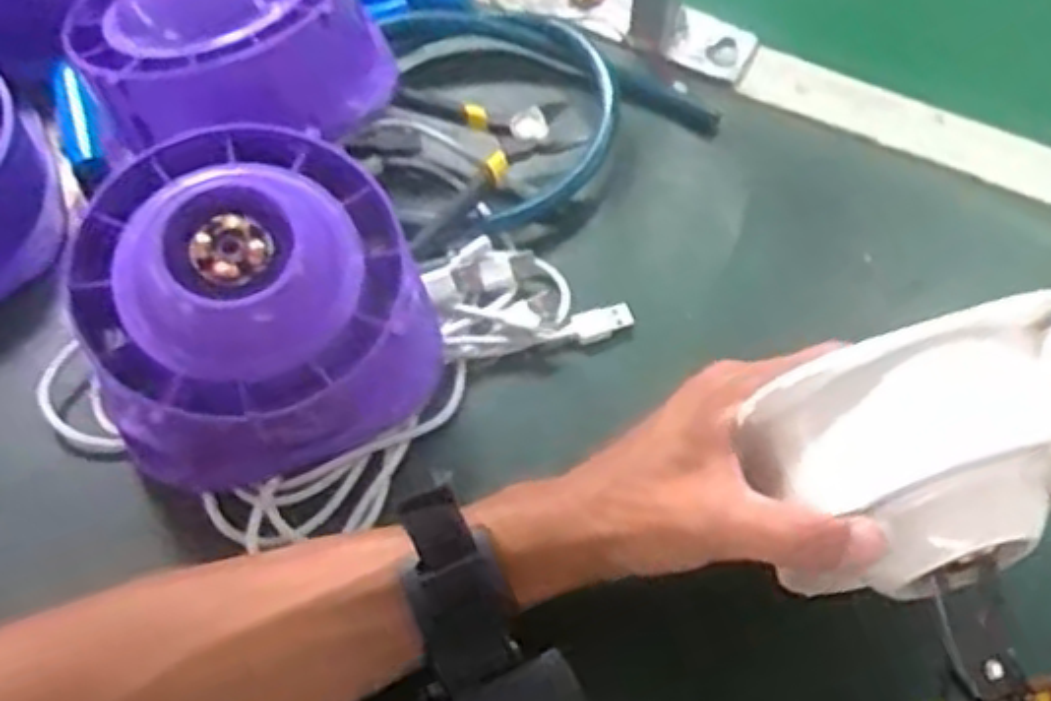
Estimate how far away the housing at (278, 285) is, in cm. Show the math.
Endpoints: (182, 136), (312, 468)
Actual size ≈ 14.8 cm
Size in pixels = √((312 − 182)² + (468 − 136)²) = 357 px
Focal length ≈ 1190 px
Distance from the camera = focal length × actual size ÷ size in pixels = 1190 × 14.8 ÷ 357 = 49.3 cm
